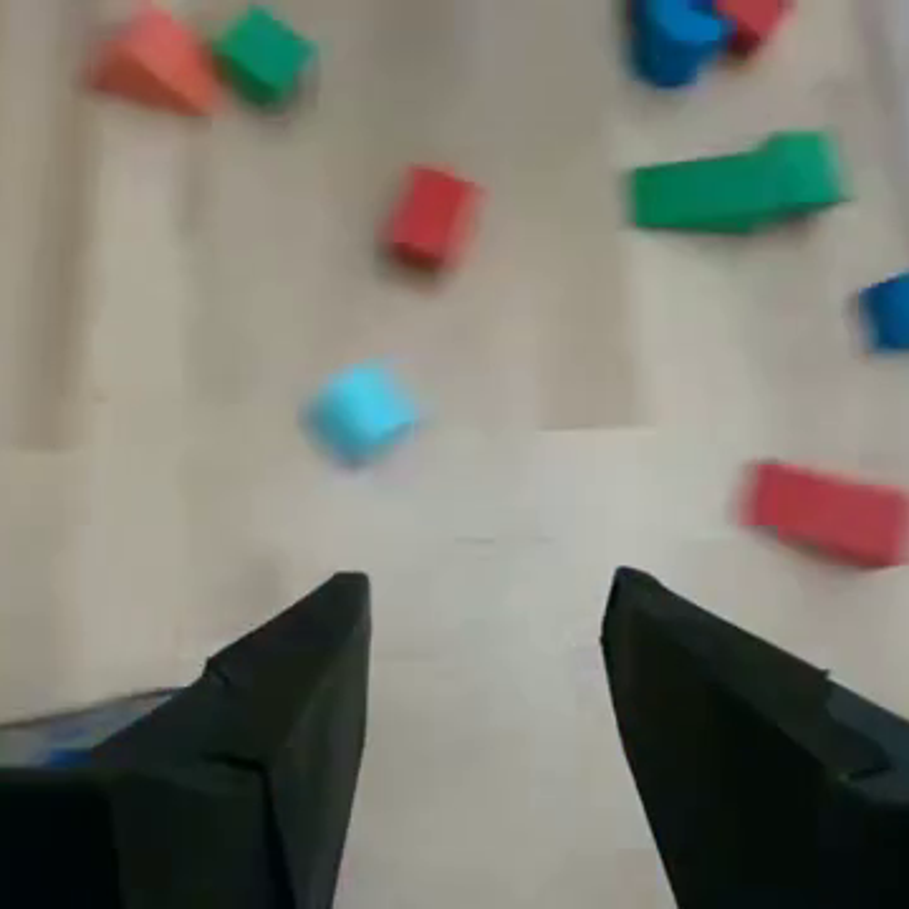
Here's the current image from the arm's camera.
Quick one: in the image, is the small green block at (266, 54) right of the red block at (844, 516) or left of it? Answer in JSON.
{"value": "left"}
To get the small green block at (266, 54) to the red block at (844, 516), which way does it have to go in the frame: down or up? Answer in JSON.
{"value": "down"}
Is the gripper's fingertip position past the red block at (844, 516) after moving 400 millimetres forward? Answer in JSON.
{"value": true}
